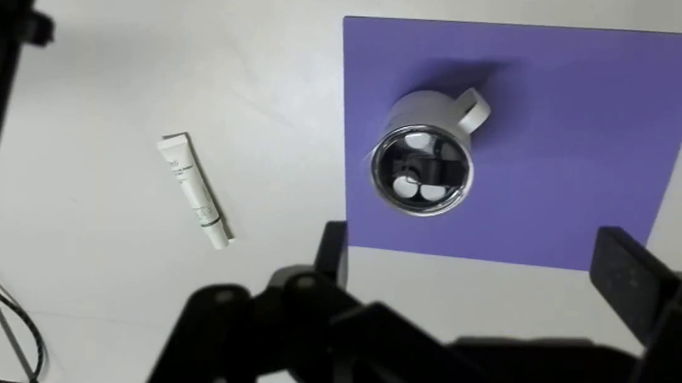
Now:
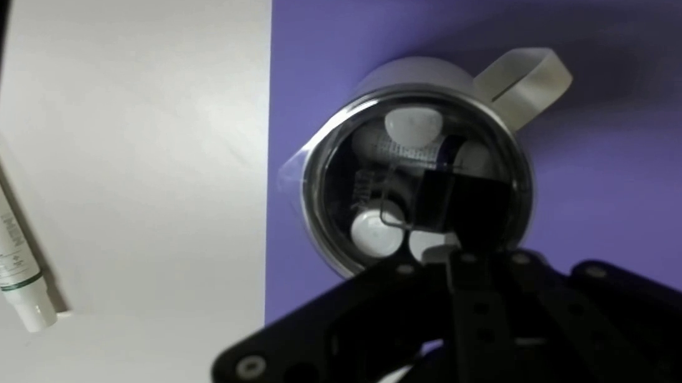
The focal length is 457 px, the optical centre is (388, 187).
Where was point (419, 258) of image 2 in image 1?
[426, 196]
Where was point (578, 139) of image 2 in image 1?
[519, 125]
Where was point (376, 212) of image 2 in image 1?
[404, 177]
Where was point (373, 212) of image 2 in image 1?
[402, 177]
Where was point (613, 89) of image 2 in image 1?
[536, 97]
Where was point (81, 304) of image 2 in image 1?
[240, 234]
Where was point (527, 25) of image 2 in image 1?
[484, 66]
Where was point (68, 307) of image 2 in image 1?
[233, 236]
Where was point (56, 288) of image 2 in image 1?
[227, 225]
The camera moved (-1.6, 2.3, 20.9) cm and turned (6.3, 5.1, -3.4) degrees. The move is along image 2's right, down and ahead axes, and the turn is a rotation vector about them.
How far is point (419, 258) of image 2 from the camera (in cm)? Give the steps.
Match in image 1: (426, 196)
Lens distortion: small
Corrected for the turn = (426, 196) rotated by (-6.3, -5.1, 3.4) degrees = (383, 248)
Disparity in x = 383 - 419 = -36 px
Pixels from centre = 383 - 388 = -5 px
Depth = (focal length × move right - pixels from centre × move ahead) / disparity = (457 × (-1.6) - (-5) × 20.9) / (-36) = (-731.2 - (-104.5)) / (-36) = -626.7 / (-36) = 17.4 cm
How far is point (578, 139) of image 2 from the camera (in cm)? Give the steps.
Match in image 1: (519, 125)
Lens distortion: small
Corrected for the turn = (519, 125) rotated by (-6.3, -5.1, 3.4) degrees = (477, 183)
Disparity in x = 477 - 578 = -101 px
Pixels from centre = 477 - 388 = 89 px
Depth = (focal length × move right - pixels from centre × move ahead) / disparity = (457 × (-1.6) - 89 × 20.9) / (-101) = (-731.2 - 1860.1) / (-101) = -2591.3 / (-101) = 25.7 cm
